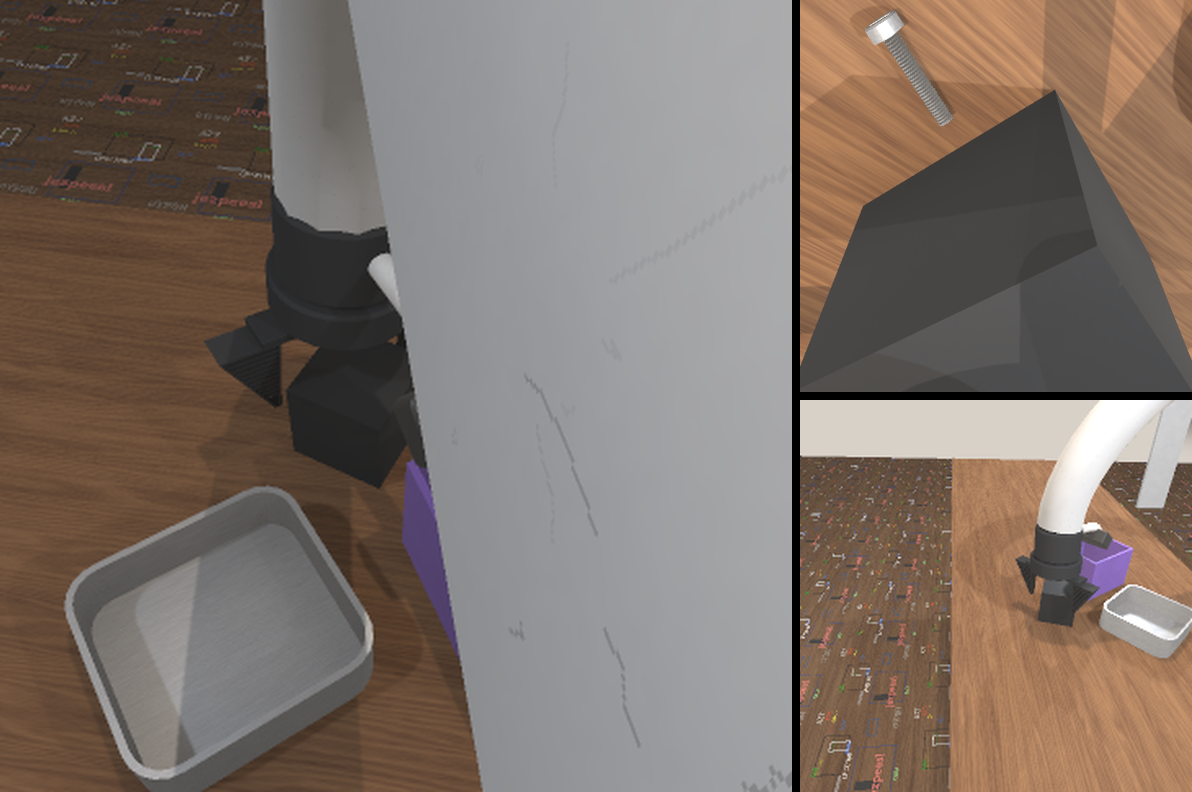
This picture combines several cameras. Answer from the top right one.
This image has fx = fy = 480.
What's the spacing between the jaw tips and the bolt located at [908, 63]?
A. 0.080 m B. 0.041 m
A.
